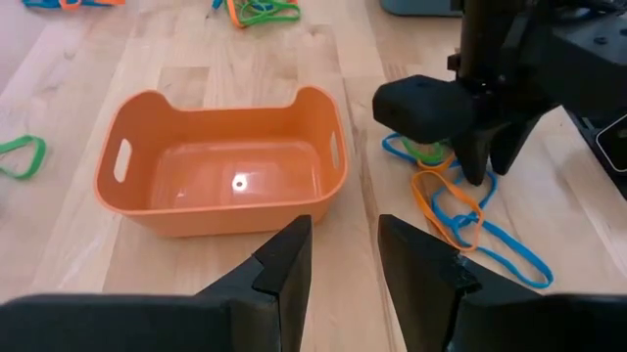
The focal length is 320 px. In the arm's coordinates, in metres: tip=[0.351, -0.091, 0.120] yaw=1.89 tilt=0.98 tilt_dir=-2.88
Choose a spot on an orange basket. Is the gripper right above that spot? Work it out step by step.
Orange basket: pixel (236, 169)
Where the gripper would land: (316, 317)
Offset right in the image ≈ -0.067 m
Offset up in the image ≈ 0.114 m
Image right, in the arm's axes = (cos(yaw), sin(yaw)) = (cos(1.89), sin(1.89)) = (-0.314, 0.949)
Image up, in the arm's axes = (-sin(yaw), cos(yaw)) = (-0.949, -0.314)
Move = offset right * image right + offset up * image up = -0.067 * (-0.314, 0.949) + 0.114 * (-0.949, -0.314) = (-0.087, -0.099) m
Goal = tip + move = (0.351, -0.091) + (-0.087, -0.099) = (0.264, -0.190) m
Length of the move = sqrt((-0.087)^2 + (-0.099)^2) = 0.132 m
Lined up (within 0.02 m)? 0.132 >= 0.02, so no
